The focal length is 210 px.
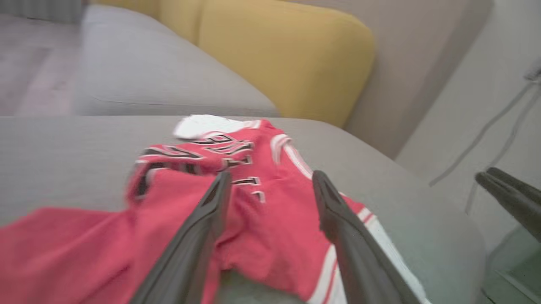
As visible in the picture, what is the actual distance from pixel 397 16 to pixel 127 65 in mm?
903

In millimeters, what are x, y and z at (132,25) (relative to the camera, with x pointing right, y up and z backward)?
(-754, 742, -1085)

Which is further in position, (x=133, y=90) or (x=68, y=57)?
(x=68, y=57)

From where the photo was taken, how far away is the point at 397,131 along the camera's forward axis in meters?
0.792

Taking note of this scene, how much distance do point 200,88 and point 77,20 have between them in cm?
315.2

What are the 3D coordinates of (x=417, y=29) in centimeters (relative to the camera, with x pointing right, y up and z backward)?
(48.9, 44.1, -66.3)

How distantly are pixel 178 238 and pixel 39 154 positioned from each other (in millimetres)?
254

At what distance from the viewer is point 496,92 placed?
2.293 feet

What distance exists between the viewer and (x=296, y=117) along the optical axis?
774mm

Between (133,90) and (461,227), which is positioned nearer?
(461,227)

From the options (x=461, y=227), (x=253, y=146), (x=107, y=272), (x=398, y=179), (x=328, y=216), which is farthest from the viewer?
(x=398, y=179)

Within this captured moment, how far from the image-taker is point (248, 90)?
0.746 m

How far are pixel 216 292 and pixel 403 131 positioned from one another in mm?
916

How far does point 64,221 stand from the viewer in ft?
0.441

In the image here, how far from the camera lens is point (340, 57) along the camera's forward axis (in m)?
0.679

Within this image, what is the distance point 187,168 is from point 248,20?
38.95 inches

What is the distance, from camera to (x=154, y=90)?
1.680ft

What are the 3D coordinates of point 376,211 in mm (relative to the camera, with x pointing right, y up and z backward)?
(158, -75, -306)

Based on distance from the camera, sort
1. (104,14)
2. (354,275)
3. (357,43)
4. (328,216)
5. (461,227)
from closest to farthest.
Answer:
(354,275)
(328,216)
(461,227)
(357,43)
(104,14)

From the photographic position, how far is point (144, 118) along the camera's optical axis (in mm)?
329

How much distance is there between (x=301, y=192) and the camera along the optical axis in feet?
0.800

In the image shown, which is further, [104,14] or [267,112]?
[104,14]

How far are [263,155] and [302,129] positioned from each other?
235mm
